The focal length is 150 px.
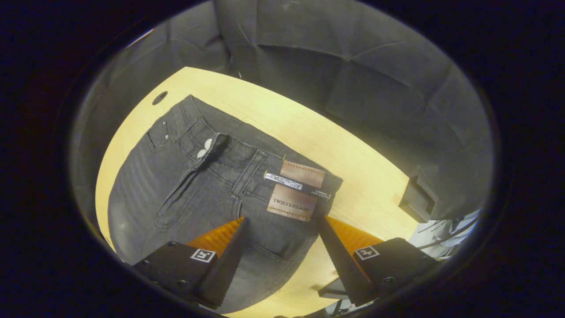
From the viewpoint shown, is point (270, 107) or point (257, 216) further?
point (270, 107)

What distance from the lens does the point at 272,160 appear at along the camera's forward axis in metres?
0.158

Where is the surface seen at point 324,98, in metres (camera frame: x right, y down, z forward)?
(0.179, -0.313, 0.538)

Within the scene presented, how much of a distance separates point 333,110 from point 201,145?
0.596m

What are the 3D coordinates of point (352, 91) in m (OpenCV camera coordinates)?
(0.258, -0.300, 0.418)

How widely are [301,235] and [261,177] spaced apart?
3.29 inches

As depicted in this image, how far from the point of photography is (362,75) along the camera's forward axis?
32.7 centimetres

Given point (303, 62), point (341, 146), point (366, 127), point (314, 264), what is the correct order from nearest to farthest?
point (314, 264)
point (341, 146)
point (303, 62)
point (366, 127)

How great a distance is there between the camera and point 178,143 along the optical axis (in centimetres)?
16.3

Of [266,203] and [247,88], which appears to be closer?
[266,203]

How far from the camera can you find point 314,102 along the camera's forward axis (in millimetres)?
589

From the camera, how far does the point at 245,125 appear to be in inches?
7.09

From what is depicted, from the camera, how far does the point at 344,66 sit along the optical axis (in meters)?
0.327

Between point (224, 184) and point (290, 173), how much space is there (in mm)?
77

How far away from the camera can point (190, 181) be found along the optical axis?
0.148 metres

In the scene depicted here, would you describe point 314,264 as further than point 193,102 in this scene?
No

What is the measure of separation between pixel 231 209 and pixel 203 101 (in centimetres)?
20.9

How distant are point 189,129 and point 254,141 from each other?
4.20 inches

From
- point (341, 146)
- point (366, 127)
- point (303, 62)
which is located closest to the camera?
point (341, 146)

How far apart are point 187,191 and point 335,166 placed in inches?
7.38

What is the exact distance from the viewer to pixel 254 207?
14.2cm

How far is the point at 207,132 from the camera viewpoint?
16.9 centimetres

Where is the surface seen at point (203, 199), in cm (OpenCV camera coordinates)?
(-9.4, 4.9, 14.3)
